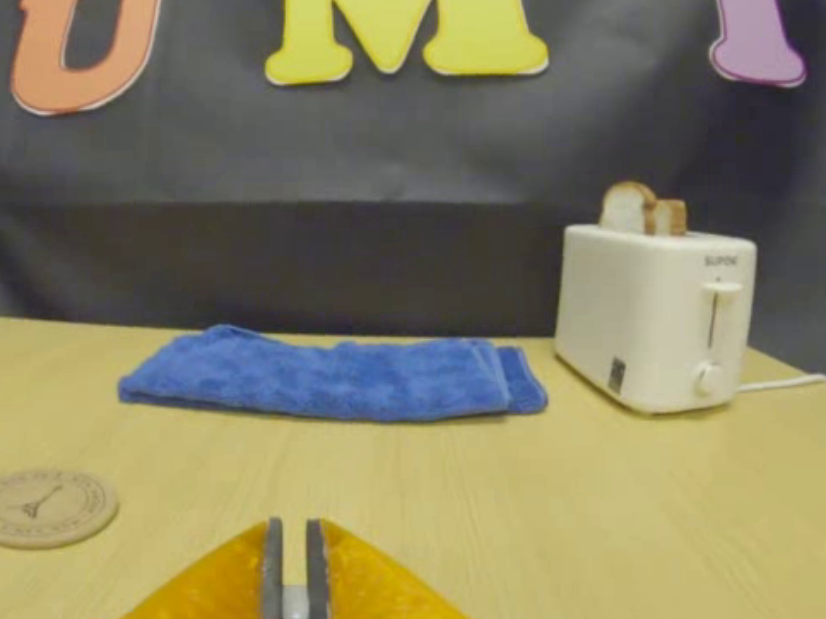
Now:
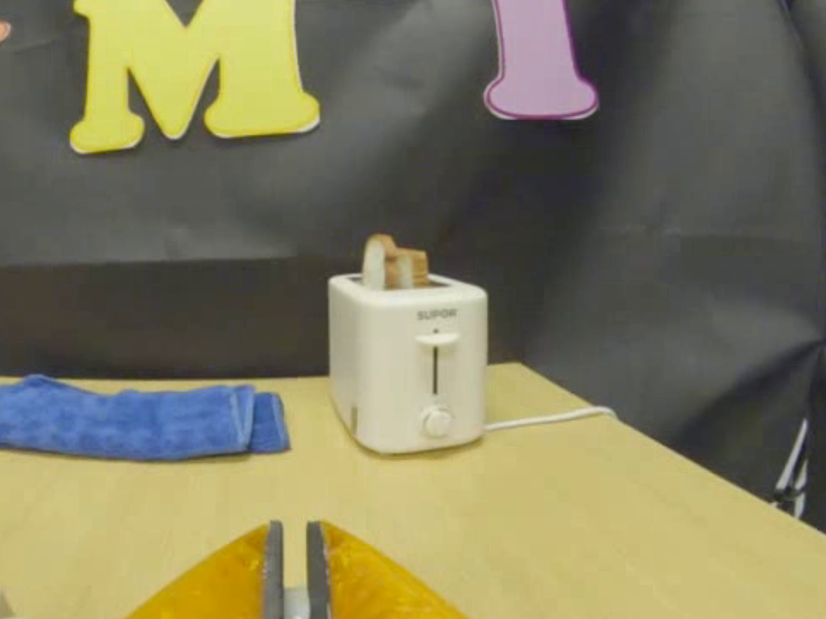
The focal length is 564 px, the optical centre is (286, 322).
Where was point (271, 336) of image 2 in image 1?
[489, 291]
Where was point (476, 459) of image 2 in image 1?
[727, 421]
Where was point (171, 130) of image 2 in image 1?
[385, 64]
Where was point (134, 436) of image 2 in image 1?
[376, 394]
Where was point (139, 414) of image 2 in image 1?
[372, 369]
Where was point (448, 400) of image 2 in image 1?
[719, 356]
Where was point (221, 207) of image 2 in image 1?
[444, 149]
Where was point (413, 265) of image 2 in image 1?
[670, 215]
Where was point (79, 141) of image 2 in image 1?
[276, 71]
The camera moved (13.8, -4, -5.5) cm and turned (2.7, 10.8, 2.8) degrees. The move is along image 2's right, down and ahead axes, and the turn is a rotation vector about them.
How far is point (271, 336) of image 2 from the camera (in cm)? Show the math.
Same point in image 1: (489, 291)
Lens distortion: too large to triangulate
Depth ≈ 75.0 cm
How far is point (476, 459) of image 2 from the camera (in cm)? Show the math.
Same point in image 1: (727, 421)
Lens distortion: too large to triangulate
Depth ≈ 46.5 cm
